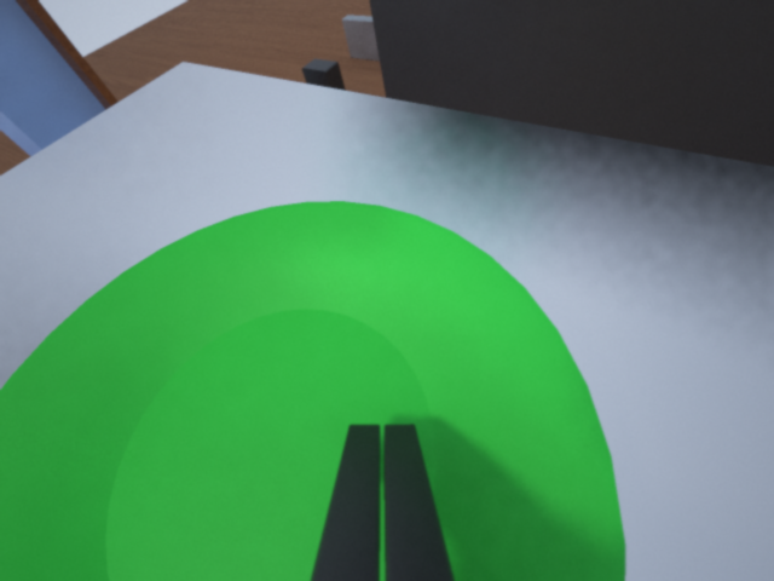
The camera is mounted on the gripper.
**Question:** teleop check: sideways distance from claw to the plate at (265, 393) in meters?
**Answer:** left: 0.042 metres

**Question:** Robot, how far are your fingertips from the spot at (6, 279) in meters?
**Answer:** around 0.236 metres

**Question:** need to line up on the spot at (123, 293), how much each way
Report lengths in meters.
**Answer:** left: 0.104 metres and up: 0.038 metres

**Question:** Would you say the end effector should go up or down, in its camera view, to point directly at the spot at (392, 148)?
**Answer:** up

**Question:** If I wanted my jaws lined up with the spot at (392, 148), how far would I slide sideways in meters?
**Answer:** right: 0.006 metres

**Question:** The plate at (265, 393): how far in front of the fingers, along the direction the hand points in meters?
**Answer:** around 0.028 metres

